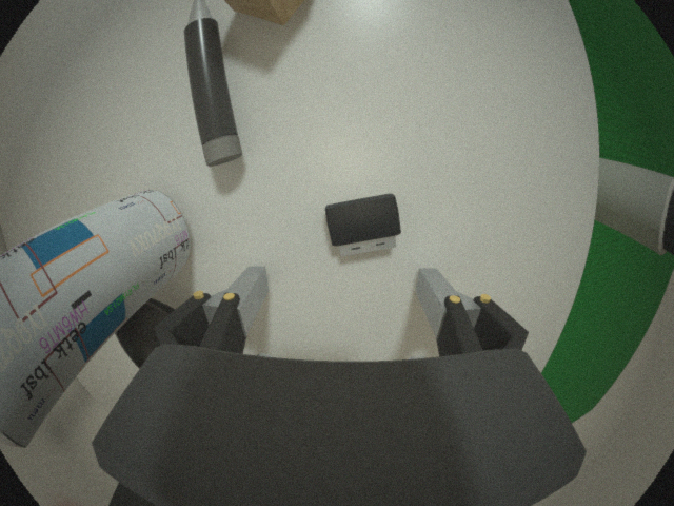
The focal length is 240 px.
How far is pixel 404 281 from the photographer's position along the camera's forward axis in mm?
125

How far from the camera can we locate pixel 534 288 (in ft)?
0.409

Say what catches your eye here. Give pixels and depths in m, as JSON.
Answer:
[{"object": "can", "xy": [97, 297], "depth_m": 0.053}, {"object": "plug", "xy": [363, 224], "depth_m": 0.103}, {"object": "marker", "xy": [210, 88], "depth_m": 0.074}]

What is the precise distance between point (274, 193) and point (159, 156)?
7.2 cm

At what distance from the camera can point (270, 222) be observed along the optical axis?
11.4 cm

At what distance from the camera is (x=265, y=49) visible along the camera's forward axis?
0.262ft

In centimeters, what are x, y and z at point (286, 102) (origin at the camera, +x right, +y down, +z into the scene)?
(-2.2, -6.6, 9.1)

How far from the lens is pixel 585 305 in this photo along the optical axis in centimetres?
103.1

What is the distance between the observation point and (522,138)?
0.090 m

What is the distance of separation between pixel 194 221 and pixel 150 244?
0.113 ft

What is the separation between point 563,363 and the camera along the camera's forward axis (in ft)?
4.187

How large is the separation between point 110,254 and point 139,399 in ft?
0.205

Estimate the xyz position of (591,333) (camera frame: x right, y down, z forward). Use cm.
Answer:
(216.0, 68.4, 115.4)

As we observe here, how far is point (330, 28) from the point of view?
0.076 m

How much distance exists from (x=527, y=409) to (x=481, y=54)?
0.453ft
